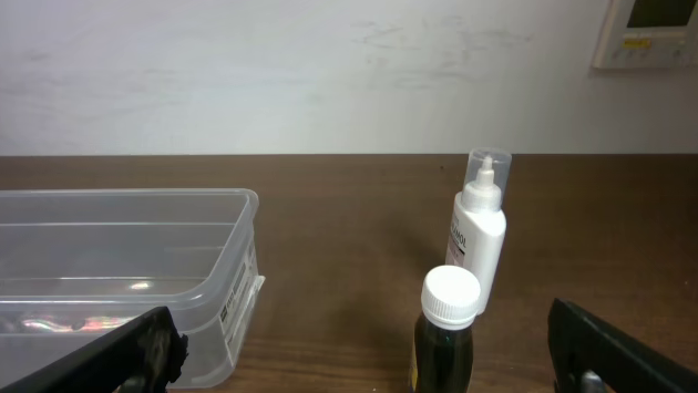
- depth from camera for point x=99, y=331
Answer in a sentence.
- From the lens, point x=99, y=331 is about 0.22 m away.
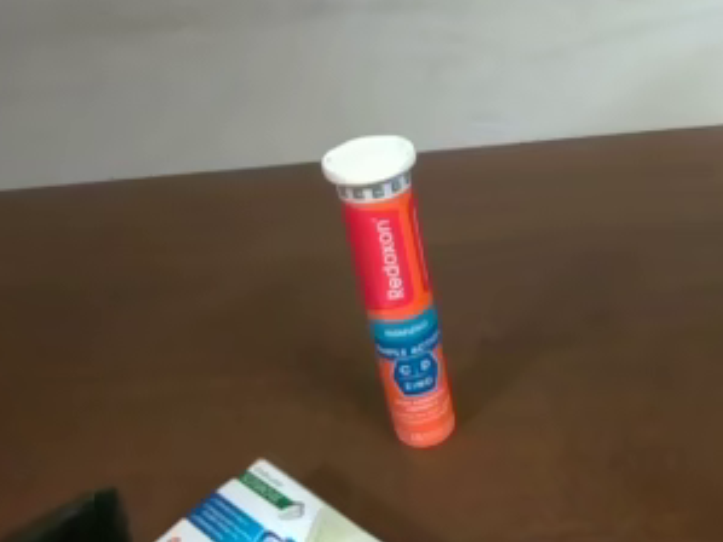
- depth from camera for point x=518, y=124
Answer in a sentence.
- From the lens, point x=518, y=124 is about 0.60 m away.
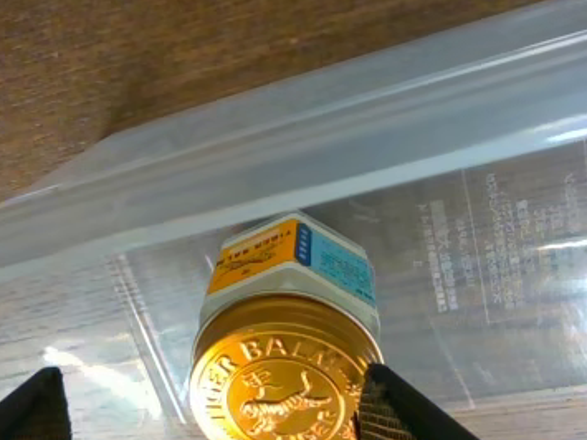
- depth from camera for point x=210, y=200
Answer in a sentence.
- From the lens, point x=210, y=200 is about 0.15 m away.
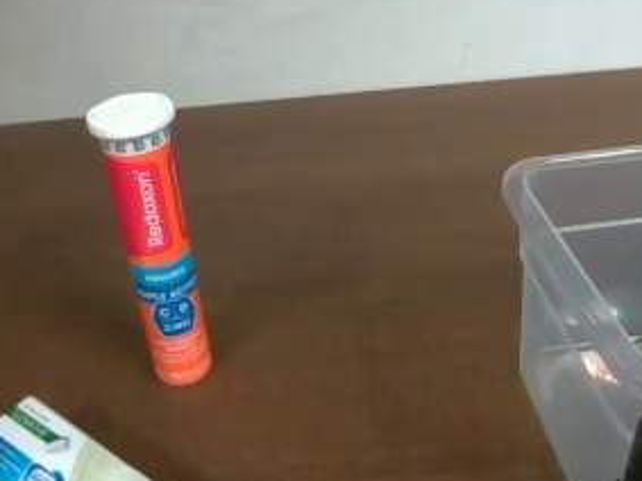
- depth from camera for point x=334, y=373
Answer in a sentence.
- From the lens, point x=334, y=373 is about 0.35 m away.
